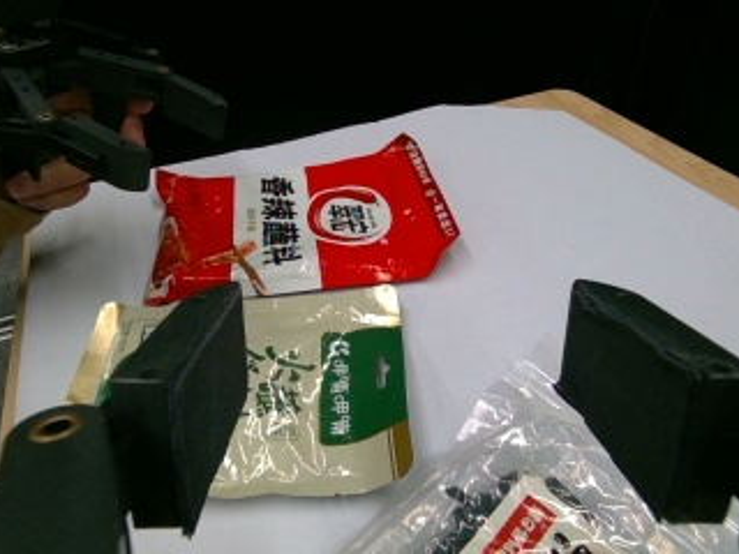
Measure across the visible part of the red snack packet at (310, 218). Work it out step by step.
Actual size ≈ 20.5 cm
Edges: (159, 238), (443, 202)
Apparent size = √((443 − 159)² + (238 − 202)²) = 286 px
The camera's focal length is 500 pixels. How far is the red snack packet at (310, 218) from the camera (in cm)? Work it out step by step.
Depth = focal length × actual size / apparent size = 500 × 20.5 / 286 = 35.8 cm
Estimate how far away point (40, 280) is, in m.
0.349
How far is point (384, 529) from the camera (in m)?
0.219
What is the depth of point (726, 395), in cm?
6.7
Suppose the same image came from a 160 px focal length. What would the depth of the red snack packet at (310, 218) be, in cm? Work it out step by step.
Depth = focal length × actual size / apparent size = 160 × 20.5 / 286 = 11.5 cm
